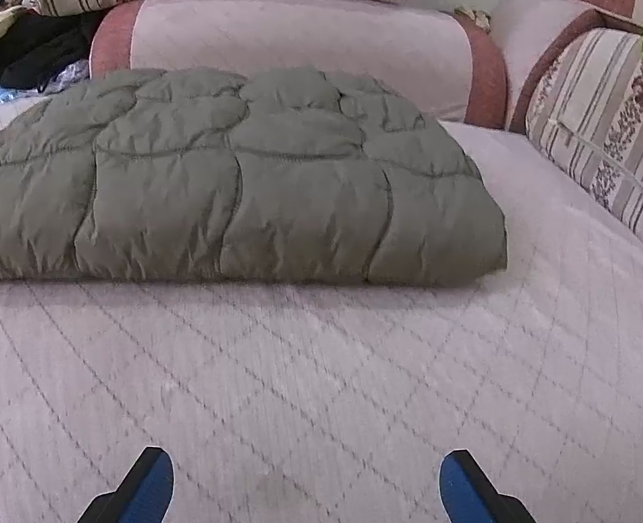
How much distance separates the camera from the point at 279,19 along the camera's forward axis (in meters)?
0.67

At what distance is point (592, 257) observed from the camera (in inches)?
16.45

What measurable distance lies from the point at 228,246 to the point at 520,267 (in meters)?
0.27

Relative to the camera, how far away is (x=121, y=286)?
0.28 m

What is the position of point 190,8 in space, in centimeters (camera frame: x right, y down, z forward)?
(-23.1, -48.7, 64.4)

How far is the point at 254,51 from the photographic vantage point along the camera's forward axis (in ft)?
2.20

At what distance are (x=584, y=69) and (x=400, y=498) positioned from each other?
80.5 cm

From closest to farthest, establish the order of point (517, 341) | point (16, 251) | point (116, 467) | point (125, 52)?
1. point (116, 467)
2. point (16, 251)
3. point (517, 341)
4. point (125, 52)

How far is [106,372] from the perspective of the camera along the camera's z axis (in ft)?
0.72

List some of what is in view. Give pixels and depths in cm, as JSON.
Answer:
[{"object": "pink bolster", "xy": [301, 46], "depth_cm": 68.0}]

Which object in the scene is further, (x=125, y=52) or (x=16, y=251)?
(x=125, y=52)

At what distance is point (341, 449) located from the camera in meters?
0.20

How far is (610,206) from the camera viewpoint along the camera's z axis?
1.832 feet

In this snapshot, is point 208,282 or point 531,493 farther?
point 208,282

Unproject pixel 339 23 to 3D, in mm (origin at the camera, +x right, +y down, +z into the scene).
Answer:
(37, -449, 683)

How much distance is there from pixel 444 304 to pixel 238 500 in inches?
8.08

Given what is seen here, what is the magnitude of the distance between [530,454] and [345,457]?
0.392 ft

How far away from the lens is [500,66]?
0.76m
